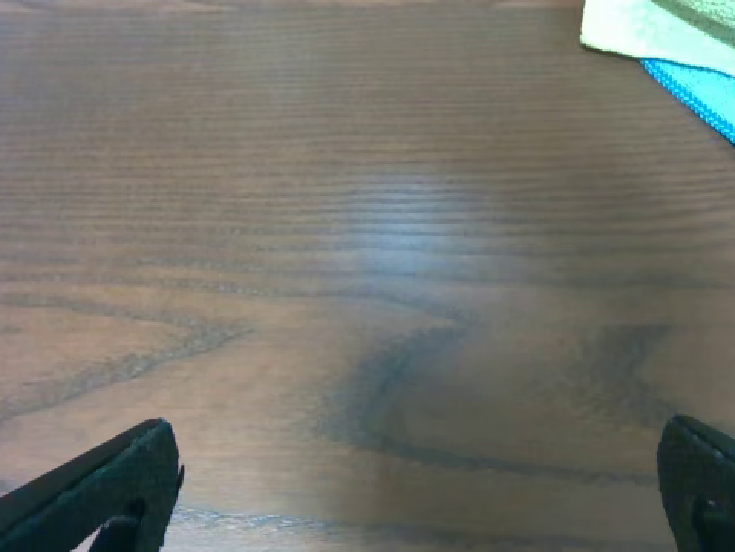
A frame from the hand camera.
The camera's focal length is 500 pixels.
What distance is pixel 660,198 from the camera at? roughly 200mm
Compare the depth of pixel 669,22 and pixel 140,338. Which is farther? pixel 669,22
Tell me the distance from the viewpoint to pixel 26,338. roughly 195mm
So how far is pixel 669,22 from pixel 215,112? roughly 220mm
Q: distance between pixel 660,198 and pixel 140,338? roughly 216mm
Quick one: depth of pixel 385,459? roughly 166mm
